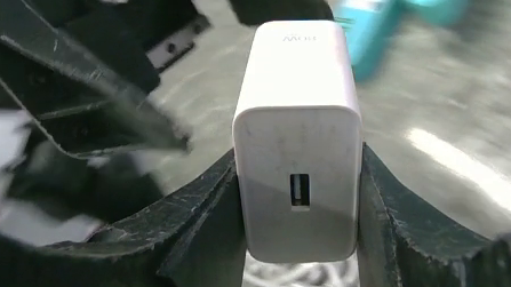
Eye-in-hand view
### Give me the width of the plug at (x=298, y=128), please.
1. 3.2 cm
2. 1.5 cm
1

### Check the length of the plug at (x=298, y=128).
1. 13.8 cm
2. 4.0 cm
3. 7.5 cm
3

### I'd like the distance from the camera to the plug at (x=298, y=128).
1. 10.9 cm
2. 21.0 cm
3. 40.5 cm
1

